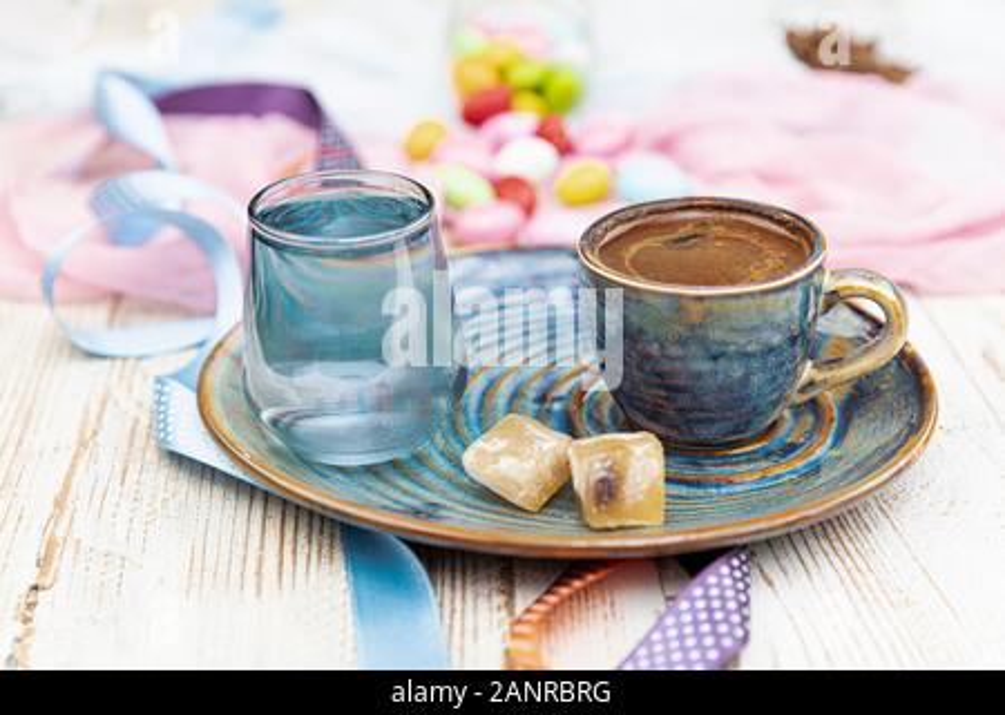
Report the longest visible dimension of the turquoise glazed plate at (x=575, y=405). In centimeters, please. 19.3 centimeters
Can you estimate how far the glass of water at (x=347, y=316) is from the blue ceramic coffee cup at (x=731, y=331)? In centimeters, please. 10.5 centimeters
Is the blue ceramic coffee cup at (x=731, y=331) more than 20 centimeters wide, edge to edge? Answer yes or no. no
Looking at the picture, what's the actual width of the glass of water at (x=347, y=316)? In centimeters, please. 5.7 centimeters
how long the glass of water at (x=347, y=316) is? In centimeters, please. 8.1 centimeters
